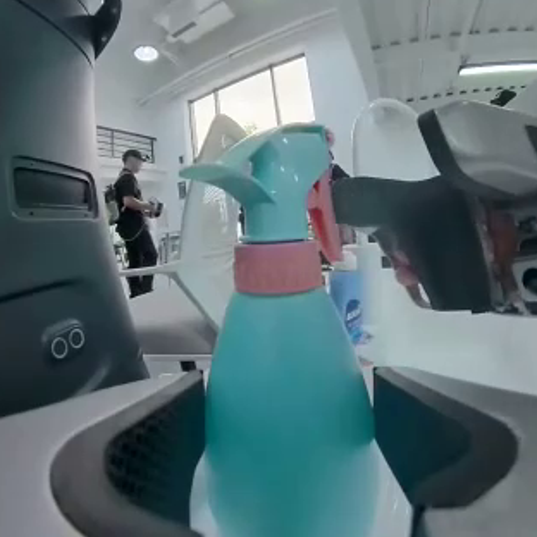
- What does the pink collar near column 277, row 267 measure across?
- The pink collar near column 277, row 267 is approximately 2 cm in width.
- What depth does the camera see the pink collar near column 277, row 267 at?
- From the lens, the pink collar near column 277, row 267 is about 10 cm away.
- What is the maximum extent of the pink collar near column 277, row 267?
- At full length, the pink collar near column 277, row 267 measures close to 3 cm.
